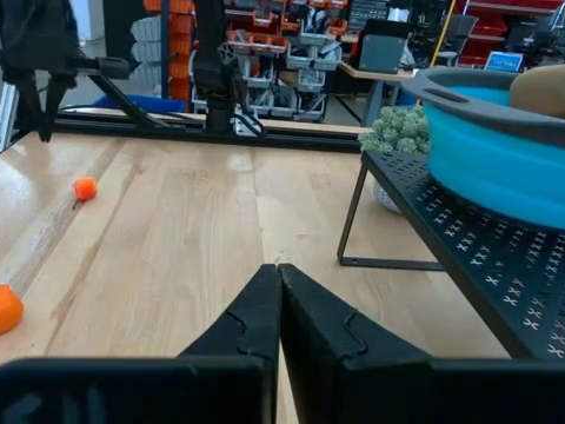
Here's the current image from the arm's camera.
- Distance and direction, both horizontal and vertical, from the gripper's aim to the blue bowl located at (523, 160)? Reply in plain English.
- 16.1 cm right and 0.6 cm up.
